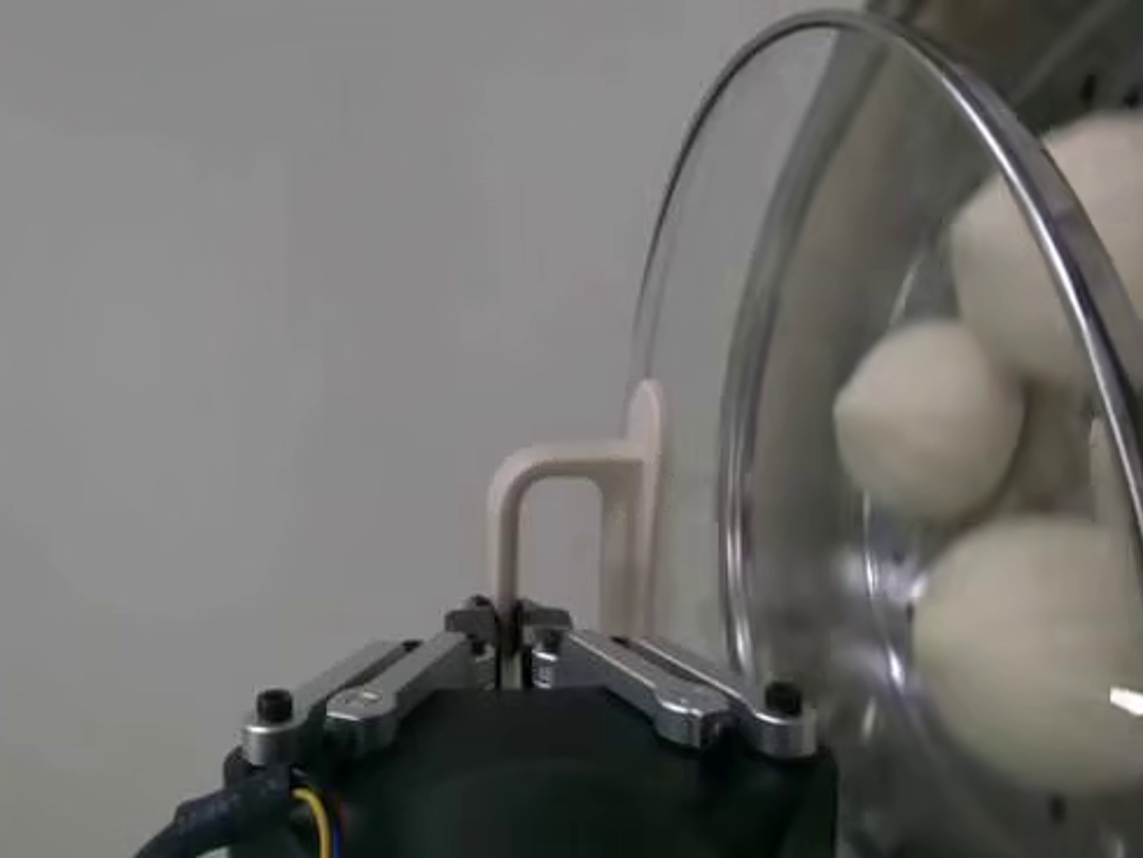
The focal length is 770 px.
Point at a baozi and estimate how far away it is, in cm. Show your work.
Position in the image: (924, 416)
Edges: (859, 368), (1004, 473)
Span in the image = √((1004 - 859)² + (473 - 368)²) = 179 px
Real span ≈ 6.1 cm
Depth = focal length · real span / span in the image = 770 · 6.1 / 179 = 26.2 cm
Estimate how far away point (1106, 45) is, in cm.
25.4
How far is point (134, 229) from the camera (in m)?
0.52
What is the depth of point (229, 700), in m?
0.55
